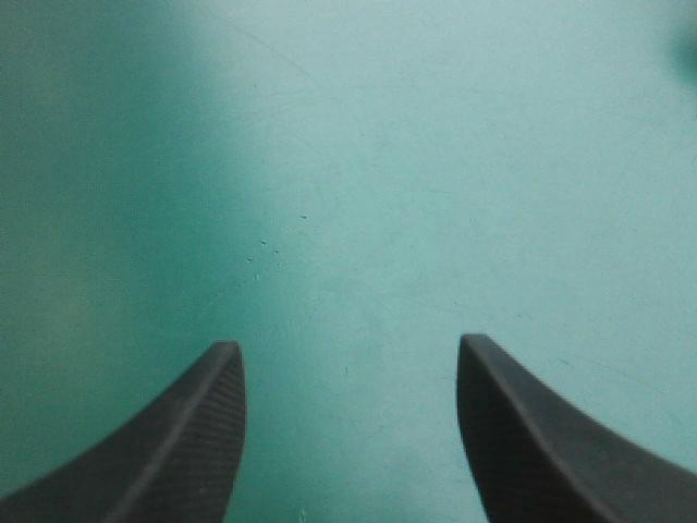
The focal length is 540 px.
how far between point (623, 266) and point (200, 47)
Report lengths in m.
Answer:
0.31
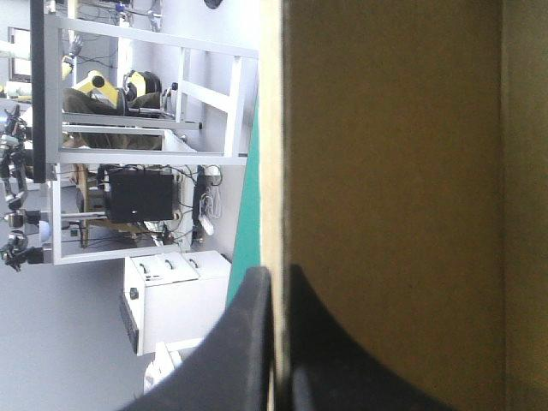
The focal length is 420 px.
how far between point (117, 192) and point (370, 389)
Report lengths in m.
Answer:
2.87
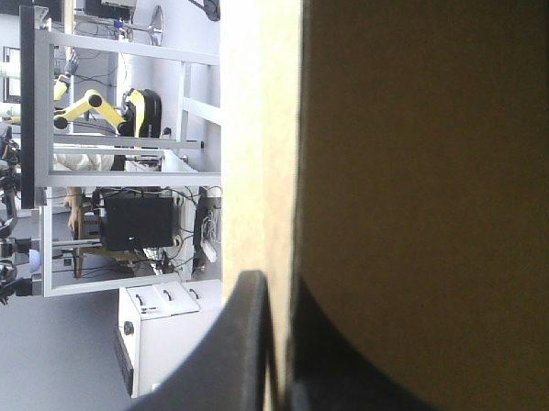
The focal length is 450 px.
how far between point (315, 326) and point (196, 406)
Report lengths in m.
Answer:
0.03
